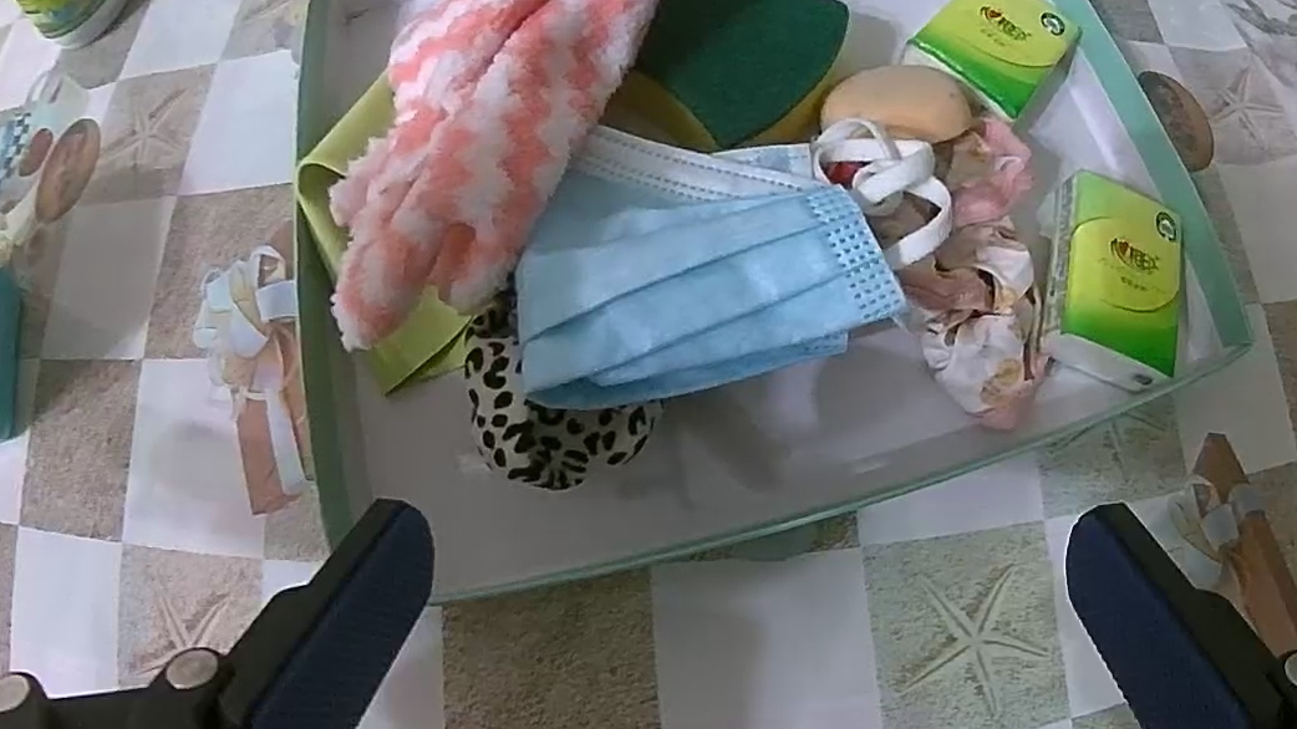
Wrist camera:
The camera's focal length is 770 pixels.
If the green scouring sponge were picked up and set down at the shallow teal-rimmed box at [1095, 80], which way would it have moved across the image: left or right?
right
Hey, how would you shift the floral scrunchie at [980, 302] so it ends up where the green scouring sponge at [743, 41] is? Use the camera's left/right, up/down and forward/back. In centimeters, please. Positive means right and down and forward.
(-6.9, -8.3, 1.9)
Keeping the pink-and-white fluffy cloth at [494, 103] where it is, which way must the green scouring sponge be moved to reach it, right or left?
left
